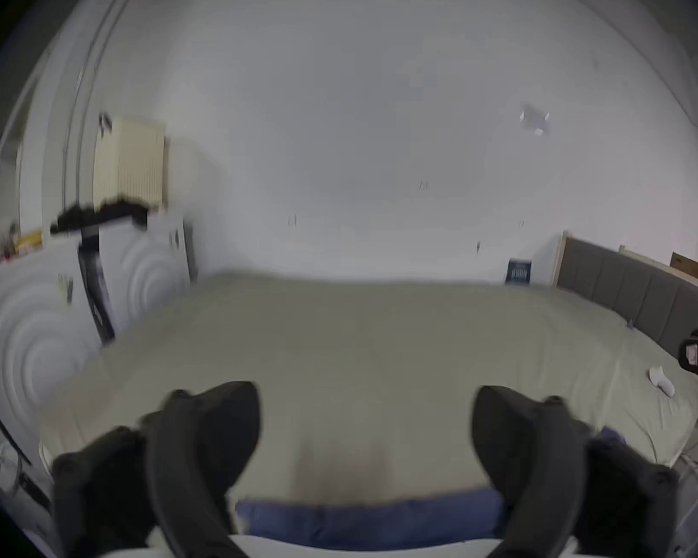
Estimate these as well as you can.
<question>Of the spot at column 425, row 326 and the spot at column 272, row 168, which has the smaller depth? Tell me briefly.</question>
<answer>The spot at column 425, row 326 is in front.</answer>
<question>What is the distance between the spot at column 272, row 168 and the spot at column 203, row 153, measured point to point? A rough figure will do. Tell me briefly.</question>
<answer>Looks like 17 inches.</answer>
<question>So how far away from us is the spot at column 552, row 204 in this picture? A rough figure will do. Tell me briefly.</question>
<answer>It's about 42 inches away.</answer>
